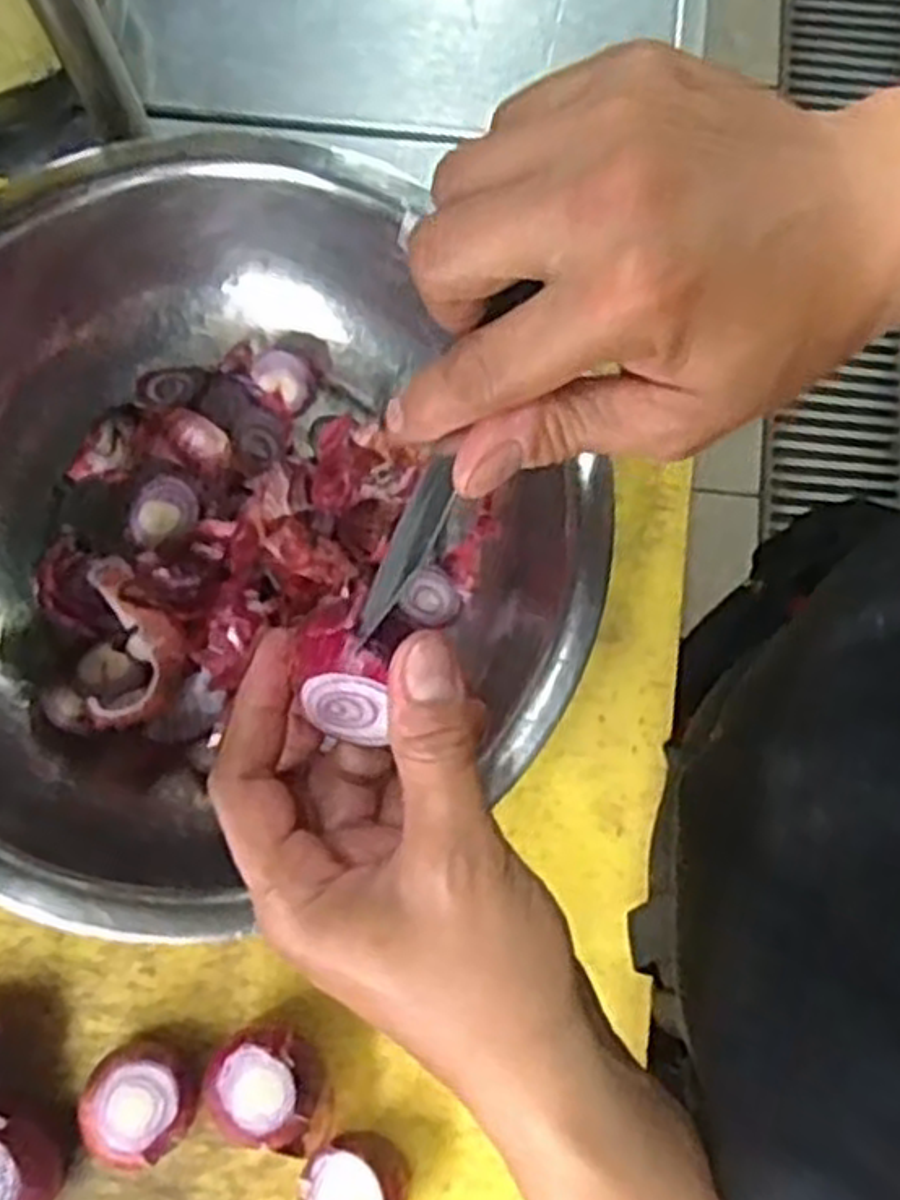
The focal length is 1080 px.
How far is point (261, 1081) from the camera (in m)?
0.432
